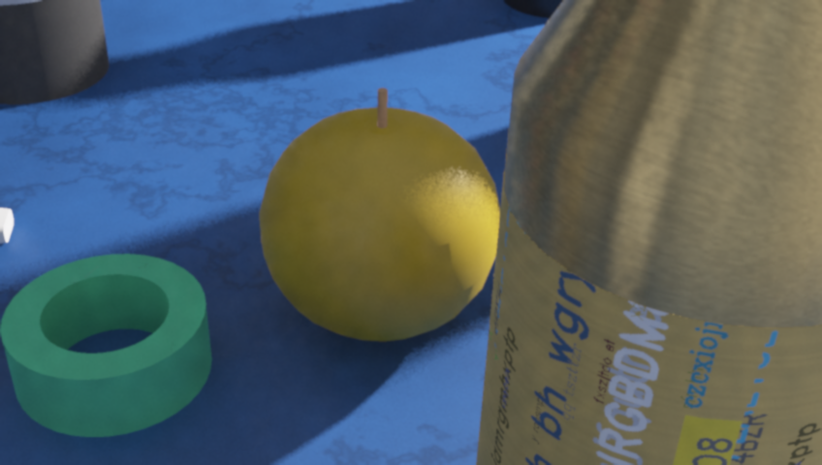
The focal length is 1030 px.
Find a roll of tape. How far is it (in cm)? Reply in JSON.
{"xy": [110, 378], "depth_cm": 24.3}
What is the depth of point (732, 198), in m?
0.124
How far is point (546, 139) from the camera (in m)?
0.138
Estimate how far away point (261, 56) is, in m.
0.434
